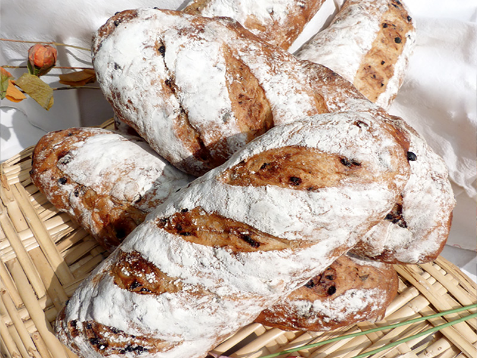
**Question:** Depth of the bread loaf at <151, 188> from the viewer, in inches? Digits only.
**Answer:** 15.3

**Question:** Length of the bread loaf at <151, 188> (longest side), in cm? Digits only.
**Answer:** 25.0

